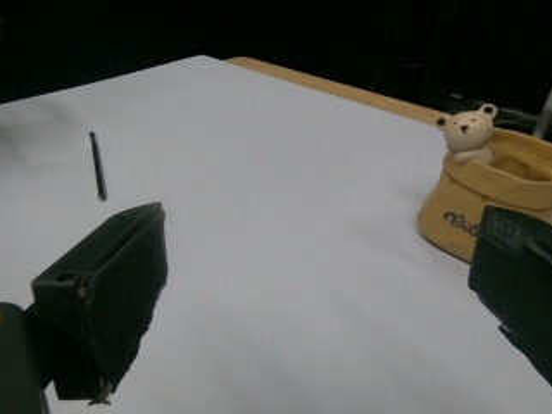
The depth of the surface at [421, 145] exceeds that of the tiny bear @ [470, 131] by seven inches.
The depth of the surface at [21, 195] exceeds that of the surface at [71, 302] by eleven inches.
The depth of the surface at [149, 37] exceeds that of the surface at [418, 185] by thirty-three inches.
The depth of the surface at [335, 204] exceeds that of the surface at [492, 256] by ten inches.
